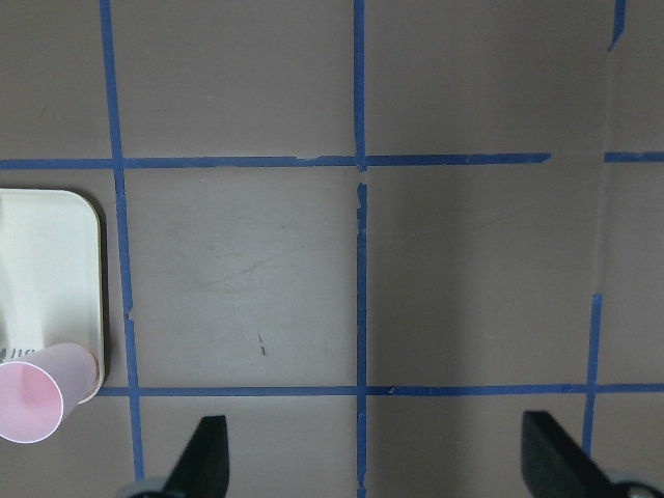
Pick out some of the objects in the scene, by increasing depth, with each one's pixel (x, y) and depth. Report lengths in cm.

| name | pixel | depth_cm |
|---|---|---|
| pink cup | [38, 390] | 46.9 |
| white plastic tray | [51, 291] | 49.3 |

